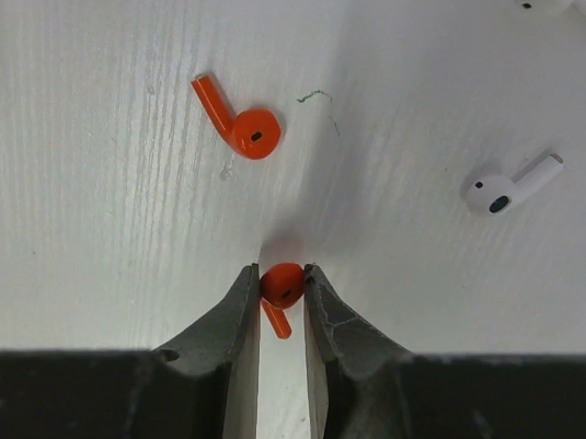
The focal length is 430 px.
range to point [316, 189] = 14.7 cm.
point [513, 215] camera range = 14.7 cm.
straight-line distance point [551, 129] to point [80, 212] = 16.3 cm.
